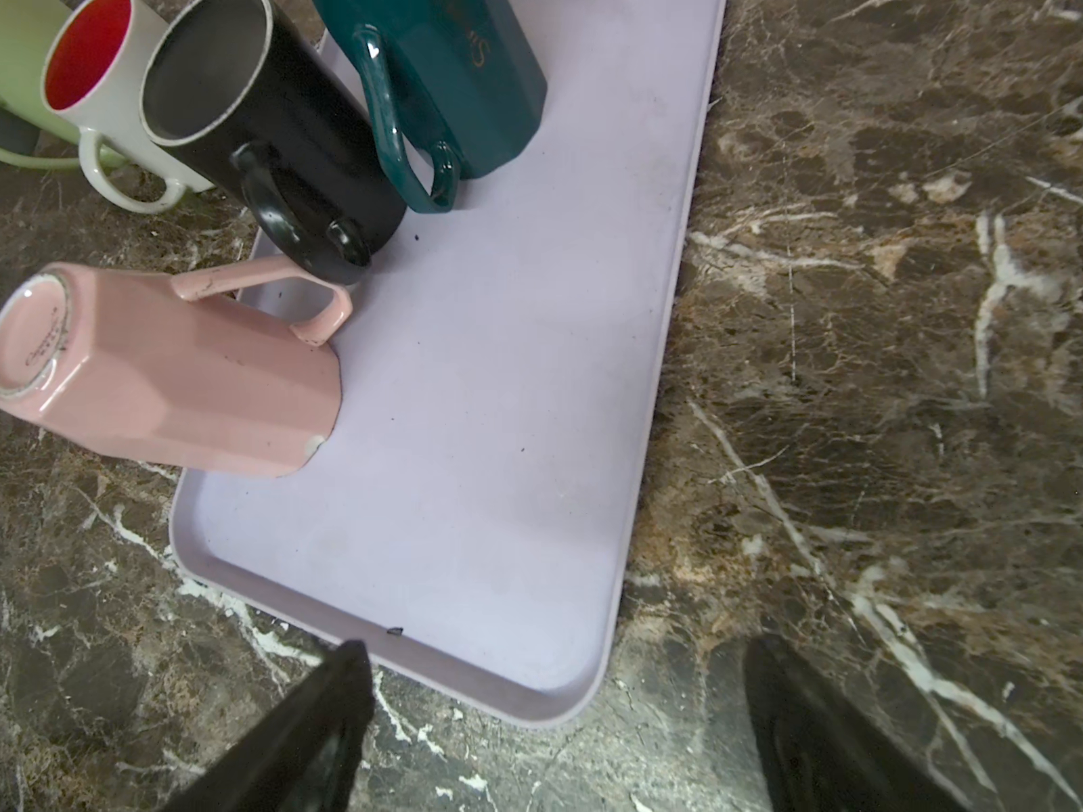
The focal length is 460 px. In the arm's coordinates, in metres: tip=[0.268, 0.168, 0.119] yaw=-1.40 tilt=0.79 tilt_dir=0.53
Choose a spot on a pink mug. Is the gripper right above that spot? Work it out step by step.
Pink mug: pixel (172, 373)
Where the gripper would land: (641, 594)
Gap right in the image: about -0.170 m
Gap up in the image: about 0.082 m
Image right, in the arm's axes = (cos(yaw), sin(yaw)) = (cos(-1.40), sin(-1.40)) = (0.170, -0.985)
Image up, in the arm's axes = (-sin(yaw), cos(yaw)) = (0.985, 0.170)
Move = gap right * image right + gap up * image up = -0.170 * (0.170, -0.985) + 0.082 * (0.985, 0.170) = (0.052, 0.181) m
Goal = tip + move = (0.268, 0.168) + (0.052, 0.181) = (0.320, 0.349) m
Distance to move = sqrt(0.052^2 + 0.181^2) = 0.188 m
Lined up (within 0.02 m)? 0.188 >= 0.02, so no
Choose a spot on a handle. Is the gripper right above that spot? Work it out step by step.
Handle: pixel (262, 273)
Where the gripper would land: (641, 594)
Gap right in the image: about -0.156 m
Gap up in the image: about 0.131 m
Image right, in the arm's axes = (cos(yaw), sin(yaw)) = (cos(-1.40), sin(-1.40)) = (0.170, -0.985)
Image up, in the arm's axes = (-sin(yaw), cos(yaw)) = (0.985, 0.170)
Move = gap right * image right + gap up * image up = -0.156 * (0.170, -0.985) + 0.131 * (0.985, 0.170) = (0.103, 0.176) m
Goal = tip + move = (0.268, 0.168) + (0.103, 0.176) = (0.371, 0.344) m
Distance to move = sqrt(0.103^2 + 0.176^2) = 0.204 m
Lined up (within 0.02 m)? 0.204 >= 0.02, so no
